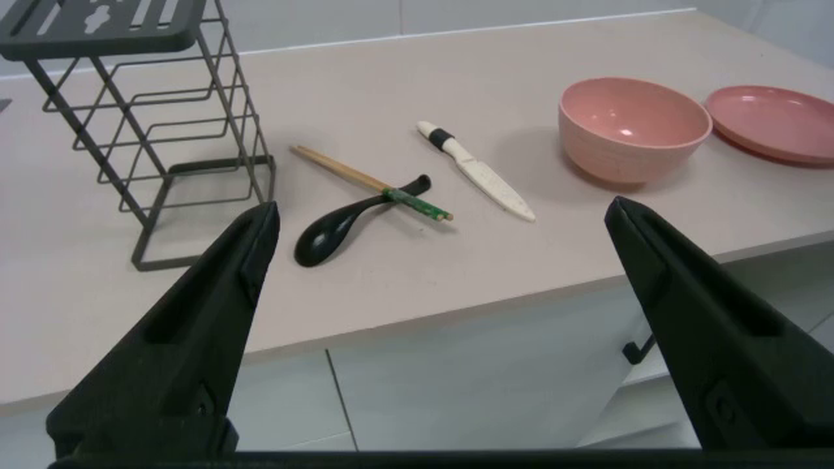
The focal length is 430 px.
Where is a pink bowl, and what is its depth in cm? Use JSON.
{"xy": [635, 128], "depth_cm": 49.3}
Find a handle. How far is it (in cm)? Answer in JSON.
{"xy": [635, 352], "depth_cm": 51.5}
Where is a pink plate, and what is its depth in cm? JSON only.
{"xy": [774, 119], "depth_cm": 56.0}
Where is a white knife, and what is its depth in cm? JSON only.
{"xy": [476, 170], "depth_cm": 46.5}
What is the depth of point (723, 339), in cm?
7.9
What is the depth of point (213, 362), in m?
0.082
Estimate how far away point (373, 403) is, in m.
0.451
